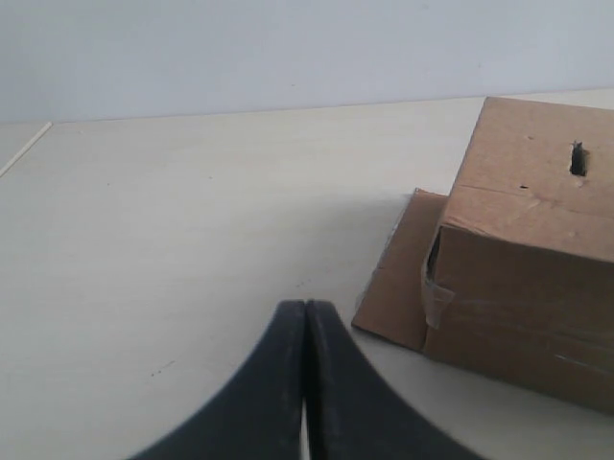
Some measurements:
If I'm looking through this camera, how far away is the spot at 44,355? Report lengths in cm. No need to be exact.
34
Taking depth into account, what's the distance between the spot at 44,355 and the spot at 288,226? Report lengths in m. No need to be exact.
0.22
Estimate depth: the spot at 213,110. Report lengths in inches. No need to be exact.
27
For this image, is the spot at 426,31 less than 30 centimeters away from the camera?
No
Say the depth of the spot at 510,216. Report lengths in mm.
258
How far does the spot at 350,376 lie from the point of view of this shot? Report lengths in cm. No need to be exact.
8
